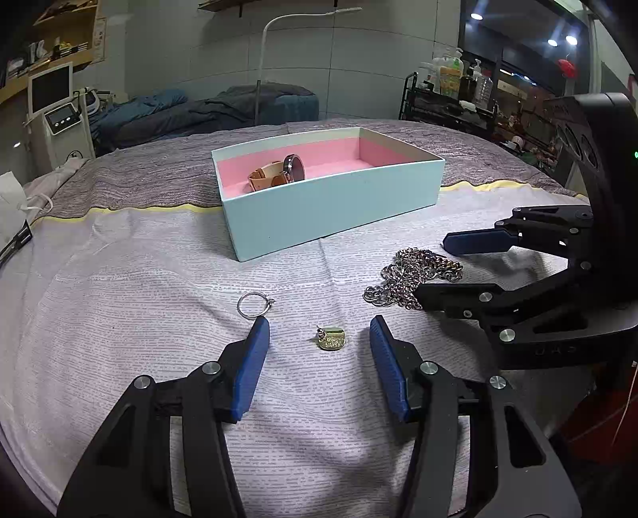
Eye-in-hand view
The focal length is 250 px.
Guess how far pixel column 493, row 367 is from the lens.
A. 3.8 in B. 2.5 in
A. 3.8 in
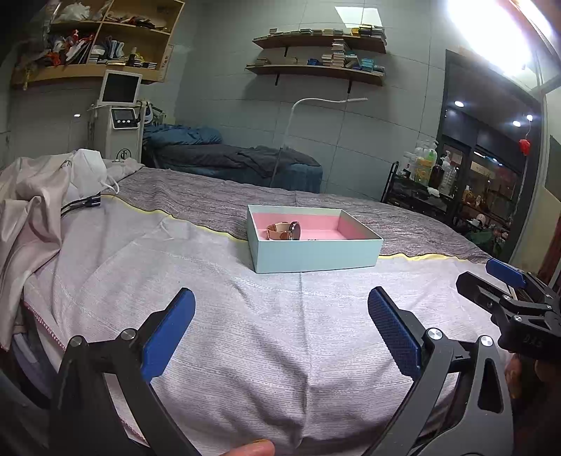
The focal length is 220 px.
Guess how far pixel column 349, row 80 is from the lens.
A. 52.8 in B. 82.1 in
A. 52.8 in
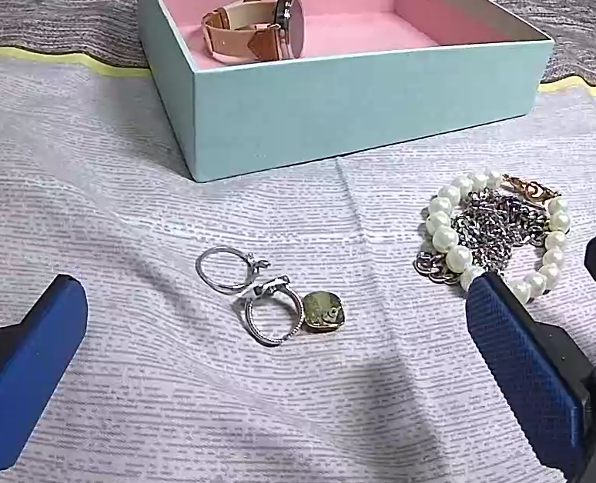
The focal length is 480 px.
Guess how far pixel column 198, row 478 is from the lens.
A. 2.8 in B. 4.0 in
B. 4.0 in
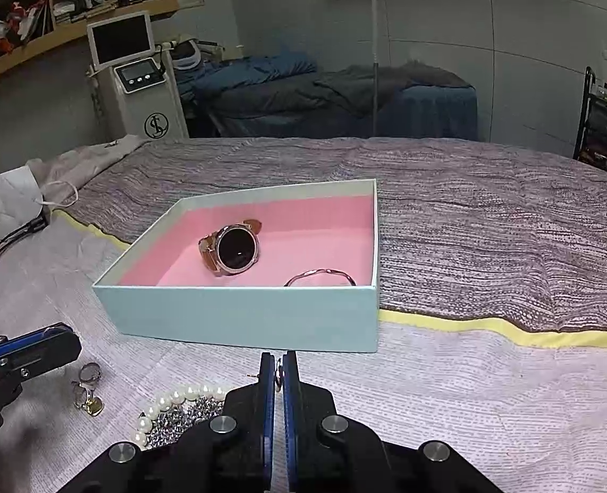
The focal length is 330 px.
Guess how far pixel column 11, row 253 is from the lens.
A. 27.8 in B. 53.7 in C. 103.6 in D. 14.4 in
D. 14.4 in
